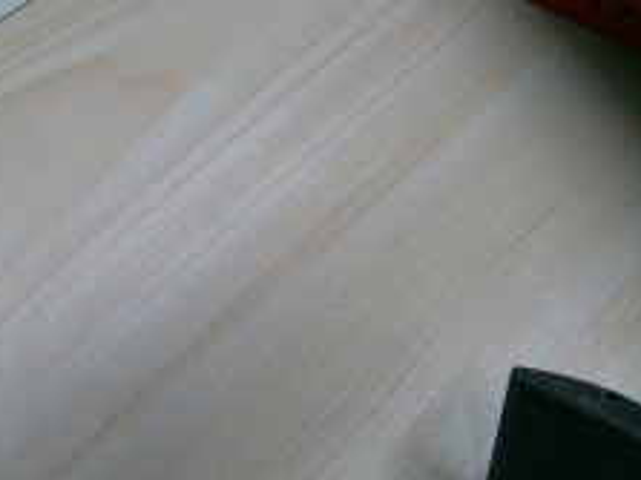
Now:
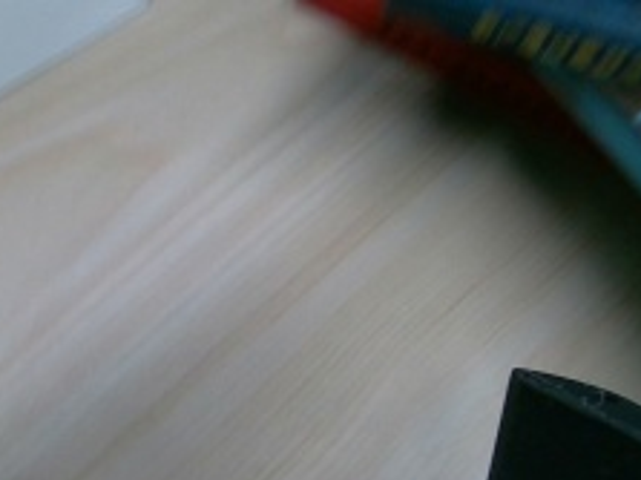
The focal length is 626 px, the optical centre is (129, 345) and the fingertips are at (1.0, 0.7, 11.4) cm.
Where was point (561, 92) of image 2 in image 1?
out of view
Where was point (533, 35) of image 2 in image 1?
out of view
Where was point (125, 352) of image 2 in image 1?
[147, 293]
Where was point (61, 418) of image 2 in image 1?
[76, 367]
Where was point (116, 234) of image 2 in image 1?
[134, 163]
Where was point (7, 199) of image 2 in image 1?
[10, 129]
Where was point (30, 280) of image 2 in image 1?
[37, 215]
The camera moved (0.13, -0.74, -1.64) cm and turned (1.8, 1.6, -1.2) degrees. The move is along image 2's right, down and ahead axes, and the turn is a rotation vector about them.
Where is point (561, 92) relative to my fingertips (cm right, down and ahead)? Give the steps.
Same point in image 1: out of view, so can't triangulate
Depth ≈ 13.7 cm
Right of the camera ≈ 9.6 cm
Down from the camera ≈ -5.6 cm
Offset = (right, down, depth) - fingertips = (9.6, -5.6, 13.7) - (1.0, 0.7, 11.4) = (8.6, -6.3, 2.3) cm
Would closing now pinch that exact spot? no
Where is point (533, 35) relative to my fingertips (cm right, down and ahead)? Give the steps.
Same point in image 1: out of view, so can't triangulate
Depth ≈ 13.5 cm
Right of the camera = (x - centre x) * depth / focal length = (533 - 129) * 13.5 / 626 = 8.7 cm
Down from the camera = (y - centre y) * depth / focal length = (35 - 345) * 13.5 / 626 = -6.7 cm
Offset = (right, down, depth) - fingertips = (8.7, -6.7, 13.5) - (1.0, 0.7, 11.4) = (7.7, -7.4, 2.1) cm
Would closing now pinch that exact spot? no
